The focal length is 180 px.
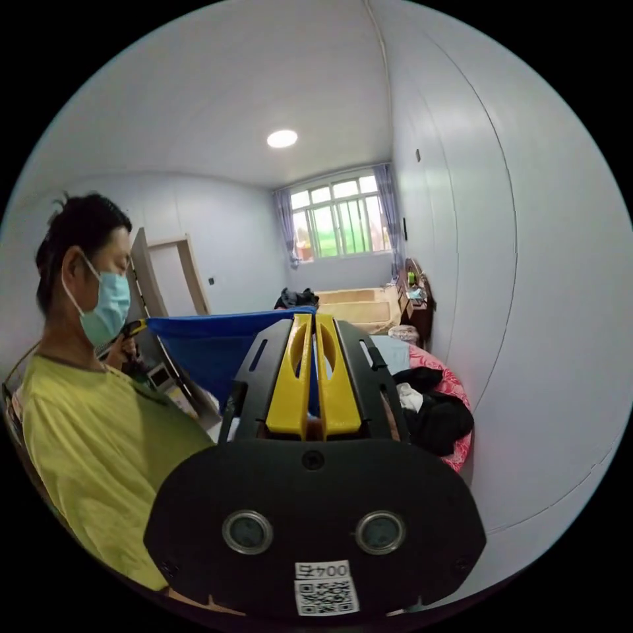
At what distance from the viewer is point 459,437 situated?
0.544 meters

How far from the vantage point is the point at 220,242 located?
2.669 m

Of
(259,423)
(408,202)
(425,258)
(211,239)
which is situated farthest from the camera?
(211,239)

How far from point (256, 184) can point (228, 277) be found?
223.1 centimetres

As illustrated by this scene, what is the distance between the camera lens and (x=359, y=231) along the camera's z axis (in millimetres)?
3610

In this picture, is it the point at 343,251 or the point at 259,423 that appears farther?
the point at 343,251

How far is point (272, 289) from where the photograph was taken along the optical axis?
12.921 feet

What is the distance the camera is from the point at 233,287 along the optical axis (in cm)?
297.6

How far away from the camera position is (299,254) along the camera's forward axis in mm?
4274

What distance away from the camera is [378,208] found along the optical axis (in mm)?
3244

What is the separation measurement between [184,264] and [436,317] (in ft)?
10.587

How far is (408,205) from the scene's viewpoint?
6.711 feet

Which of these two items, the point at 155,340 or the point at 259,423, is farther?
the point at 155,340

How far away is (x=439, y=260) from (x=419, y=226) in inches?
32.28

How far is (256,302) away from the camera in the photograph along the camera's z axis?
3.477 m

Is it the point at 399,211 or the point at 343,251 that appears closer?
the point at 399,211

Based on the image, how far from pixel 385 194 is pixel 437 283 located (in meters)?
2.753

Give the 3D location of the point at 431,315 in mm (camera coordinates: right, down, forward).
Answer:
(1068, -60, 1501)

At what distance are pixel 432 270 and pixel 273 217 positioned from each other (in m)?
3.742

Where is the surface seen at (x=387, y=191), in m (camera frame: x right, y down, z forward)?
(1.388, -2.541, 2.890)

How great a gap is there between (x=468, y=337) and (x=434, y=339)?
718 millimetres

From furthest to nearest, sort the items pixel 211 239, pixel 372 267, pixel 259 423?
pixel 372 267 → pixel 211 239 → pixel 259 423

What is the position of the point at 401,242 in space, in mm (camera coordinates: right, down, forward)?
(1681, -1561, 3174)
